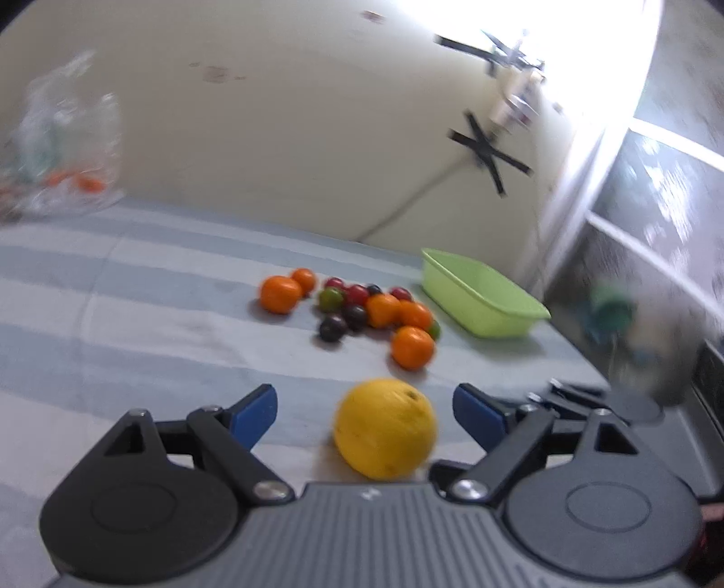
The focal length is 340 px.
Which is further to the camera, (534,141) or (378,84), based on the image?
(534,141)

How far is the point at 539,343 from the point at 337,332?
35.4 centimetres

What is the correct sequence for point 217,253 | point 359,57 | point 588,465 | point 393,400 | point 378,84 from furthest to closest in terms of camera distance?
point 378,84 > point 359,57 > point 217,253 > point 393,400 > point 588,465

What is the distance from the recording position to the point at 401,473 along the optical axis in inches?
6.61

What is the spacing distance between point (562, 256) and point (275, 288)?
27.61 inches

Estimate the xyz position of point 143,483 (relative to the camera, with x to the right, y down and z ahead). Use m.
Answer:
(-0.048, 0.036, 0.053)

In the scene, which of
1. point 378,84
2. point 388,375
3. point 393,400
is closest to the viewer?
point 393,400

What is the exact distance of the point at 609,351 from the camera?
598 millimetres

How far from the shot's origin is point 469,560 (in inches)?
1.56

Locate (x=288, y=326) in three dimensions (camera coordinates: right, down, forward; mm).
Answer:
(-70, 13, 288)

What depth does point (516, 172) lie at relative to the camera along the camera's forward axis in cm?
63.4

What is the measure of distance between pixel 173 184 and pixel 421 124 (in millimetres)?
419

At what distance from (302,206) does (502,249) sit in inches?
18.61

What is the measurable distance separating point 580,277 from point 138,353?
0.820 meters

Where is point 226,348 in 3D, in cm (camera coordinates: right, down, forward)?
(-10.6, 2.7, 23.5)

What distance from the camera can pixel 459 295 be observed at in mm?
413

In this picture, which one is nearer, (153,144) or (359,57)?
(153,144)

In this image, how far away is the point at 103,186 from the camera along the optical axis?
34.4cm

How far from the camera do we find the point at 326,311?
0.328 m

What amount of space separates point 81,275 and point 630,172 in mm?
954

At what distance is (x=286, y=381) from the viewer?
232mm

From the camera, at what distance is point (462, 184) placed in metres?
0.611
